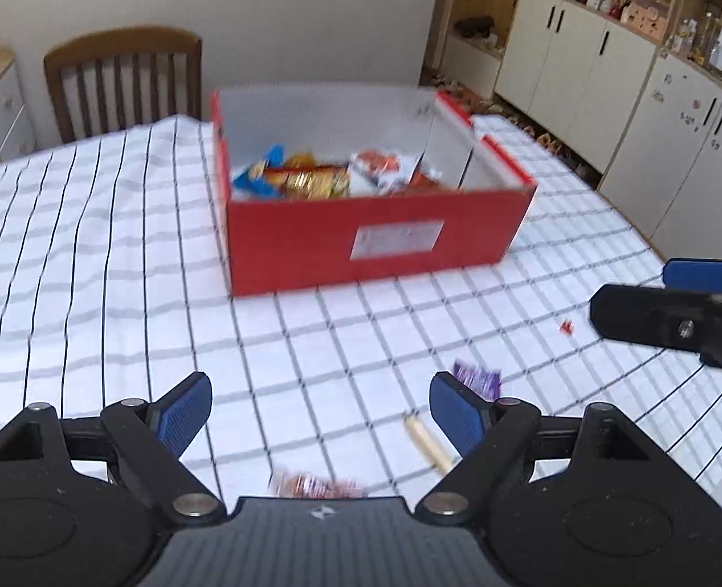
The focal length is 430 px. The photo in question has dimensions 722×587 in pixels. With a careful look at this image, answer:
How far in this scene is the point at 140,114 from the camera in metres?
0.983

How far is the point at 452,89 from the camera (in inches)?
103.36

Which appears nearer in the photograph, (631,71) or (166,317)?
(166,317)

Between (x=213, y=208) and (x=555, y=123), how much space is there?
2.306 meters

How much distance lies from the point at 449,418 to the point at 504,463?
4.8 cm

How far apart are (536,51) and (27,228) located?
2.563m

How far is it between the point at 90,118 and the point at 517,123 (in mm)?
2305

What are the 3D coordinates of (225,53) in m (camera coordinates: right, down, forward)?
(-0.364, -0.668, 1.010)

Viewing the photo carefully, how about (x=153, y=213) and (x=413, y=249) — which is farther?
(x=153, y=213)

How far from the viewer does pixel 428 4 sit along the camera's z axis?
1.138 m

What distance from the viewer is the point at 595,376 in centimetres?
36.0

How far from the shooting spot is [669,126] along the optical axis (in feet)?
4.883

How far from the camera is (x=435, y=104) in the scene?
48.7 centimetres

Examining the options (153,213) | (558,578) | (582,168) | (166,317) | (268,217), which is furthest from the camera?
(582,168)

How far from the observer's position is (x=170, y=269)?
14.17 inches

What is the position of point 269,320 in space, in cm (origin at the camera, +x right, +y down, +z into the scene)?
(-7.4, 2.2, 34.4)

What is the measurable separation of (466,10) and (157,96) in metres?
2.574

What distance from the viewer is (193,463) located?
0.831ft

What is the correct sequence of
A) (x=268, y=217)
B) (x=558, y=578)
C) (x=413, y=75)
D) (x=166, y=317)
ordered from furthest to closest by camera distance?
(x=413, y=75) > (x=166, y=317) > (x=268, y=217) > (x=558, y=578)

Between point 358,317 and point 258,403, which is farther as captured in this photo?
point 358,317

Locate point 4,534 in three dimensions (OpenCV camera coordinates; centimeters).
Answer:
(-5.1, 3.7, 3.8)

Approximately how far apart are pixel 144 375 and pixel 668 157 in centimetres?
217.2

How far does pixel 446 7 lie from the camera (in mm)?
2513
